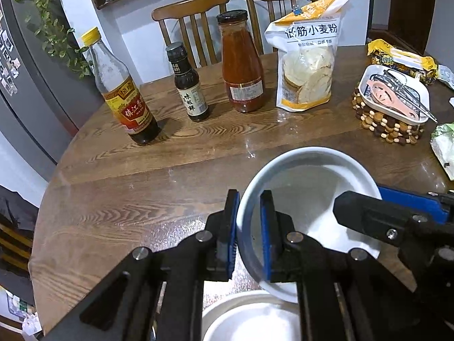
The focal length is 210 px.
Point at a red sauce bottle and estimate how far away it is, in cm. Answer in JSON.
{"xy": [242, 66], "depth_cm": 32.1}
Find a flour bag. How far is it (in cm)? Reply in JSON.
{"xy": [306, 38], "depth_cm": 29.5}
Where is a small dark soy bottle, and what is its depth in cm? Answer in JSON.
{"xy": [187, 80], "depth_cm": 33.2}
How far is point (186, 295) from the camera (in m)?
0.048
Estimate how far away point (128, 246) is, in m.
0.245
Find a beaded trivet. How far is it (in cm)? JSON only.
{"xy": [392, 130], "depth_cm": 30.0}
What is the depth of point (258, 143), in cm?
34.5
